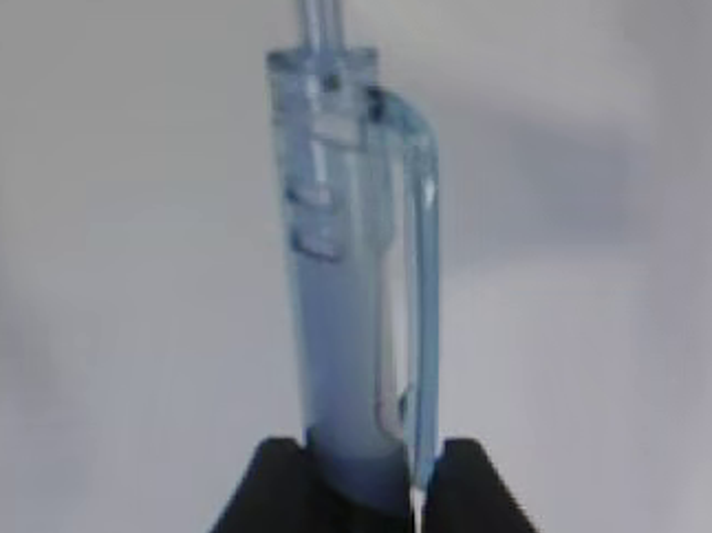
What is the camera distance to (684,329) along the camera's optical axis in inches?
8.18

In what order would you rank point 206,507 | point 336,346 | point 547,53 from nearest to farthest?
point 336,346, point 547,53, point 206,507

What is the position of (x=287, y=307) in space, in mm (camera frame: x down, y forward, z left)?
(8, 218, 14)

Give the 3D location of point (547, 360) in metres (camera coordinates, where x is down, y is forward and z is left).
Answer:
(0.018, 0.212, -0.038)

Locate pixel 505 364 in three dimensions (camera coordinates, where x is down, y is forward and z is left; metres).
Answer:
(0.019, 0.213, -0.030)

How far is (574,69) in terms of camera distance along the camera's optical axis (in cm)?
20.4

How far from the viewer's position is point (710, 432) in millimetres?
209

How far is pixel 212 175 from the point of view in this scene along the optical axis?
0.217 meters

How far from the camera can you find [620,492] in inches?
8.40

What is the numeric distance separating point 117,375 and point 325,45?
8.0cm

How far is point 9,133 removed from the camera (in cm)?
22.2

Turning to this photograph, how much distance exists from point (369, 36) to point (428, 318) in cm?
5.6

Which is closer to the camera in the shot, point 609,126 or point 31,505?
point 609,126

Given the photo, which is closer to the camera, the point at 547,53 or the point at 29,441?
the point at 547,53

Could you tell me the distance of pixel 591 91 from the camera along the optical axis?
20.4 centimetres

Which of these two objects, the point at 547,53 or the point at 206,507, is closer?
the point at 547,53

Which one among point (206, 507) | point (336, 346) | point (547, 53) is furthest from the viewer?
point (206, 507)

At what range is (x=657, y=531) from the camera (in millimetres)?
213

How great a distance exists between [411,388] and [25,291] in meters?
0.082

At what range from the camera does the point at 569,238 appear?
0.209 meters

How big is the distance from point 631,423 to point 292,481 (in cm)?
12.3

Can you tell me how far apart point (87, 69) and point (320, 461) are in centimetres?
13.1
